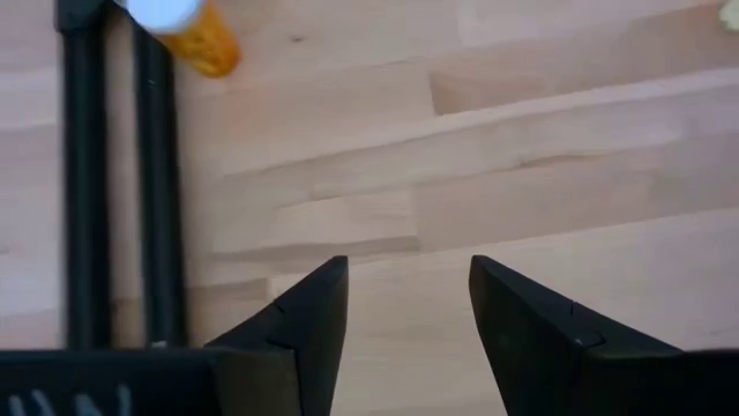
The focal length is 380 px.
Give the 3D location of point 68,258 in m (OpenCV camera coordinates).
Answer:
(-0.210, 0.032, 0.255)

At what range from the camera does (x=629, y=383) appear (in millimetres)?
49

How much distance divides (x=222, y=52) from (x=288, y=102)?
0.06 meters

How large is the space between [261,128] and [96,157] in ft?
0.40

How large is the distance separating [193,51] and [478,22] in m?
0.20

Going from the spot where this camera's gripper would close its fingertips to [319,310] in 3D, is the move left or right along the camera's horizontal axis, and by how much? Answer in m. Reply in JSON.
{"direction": "left", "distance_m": 0.021}

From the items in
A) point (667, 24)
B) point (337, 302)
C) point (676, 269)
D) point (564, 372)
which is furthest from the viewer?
point (667, 24)

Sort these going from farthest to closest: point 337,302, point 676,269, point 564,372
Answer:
point 676,269, point 337,302, point 564,372

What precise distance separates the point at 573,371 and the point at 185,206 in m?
0.28

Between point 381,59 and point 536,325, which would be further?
point 381,59

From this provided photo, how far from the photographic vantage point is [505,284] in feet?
0.28

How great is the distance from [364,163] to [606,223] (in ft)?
0.55

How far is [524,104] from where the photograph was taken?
264 millimetres

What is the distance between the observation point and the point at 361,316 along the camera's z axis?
9.89 inches

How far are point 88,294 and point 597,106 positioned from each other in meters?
0.37

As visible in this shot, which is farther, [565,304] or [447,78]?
[447,78]

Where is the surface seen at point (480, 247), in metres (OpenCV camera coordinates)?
(0.073, 0.024, 0.251)

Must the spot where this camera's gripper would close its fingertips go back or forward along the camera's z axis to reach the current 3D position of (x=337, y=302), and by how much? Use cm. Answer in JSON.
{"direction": "back", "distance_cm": 1.9}

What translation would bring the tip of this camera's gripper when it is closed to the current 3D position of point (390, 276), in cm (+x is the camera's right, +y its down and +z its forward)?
(0.2, 2.5, 14.4)

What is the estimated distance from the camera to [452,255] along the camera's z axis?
252mm

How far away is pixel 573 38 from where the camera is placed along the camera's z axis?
0.27 meters

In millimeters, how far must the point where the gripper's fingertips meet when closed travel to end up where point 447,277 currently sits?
148

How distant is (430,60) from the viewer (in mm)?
275

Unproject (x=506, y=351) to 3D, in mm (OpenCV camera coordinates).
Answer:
(30, 31, 83)

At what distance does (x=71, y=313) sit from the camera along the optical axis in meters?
0.25

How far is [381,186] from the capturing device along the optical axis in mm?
263

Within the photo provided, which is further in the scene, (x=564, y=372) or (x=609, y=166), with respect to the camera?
(x=609, y=166)
